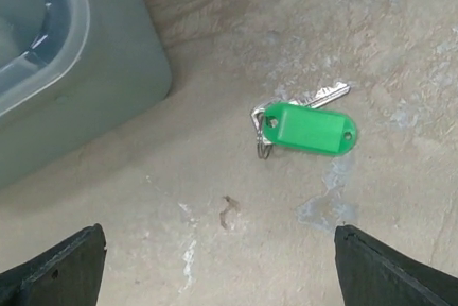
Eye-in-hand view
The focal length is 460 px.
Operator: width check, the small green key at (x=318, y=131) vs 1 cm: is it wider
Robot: yes
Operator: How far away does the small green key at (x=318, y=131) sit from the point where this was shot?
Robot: 23.4 cm
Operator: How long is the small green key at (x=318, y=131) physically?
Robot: 4.8 cm
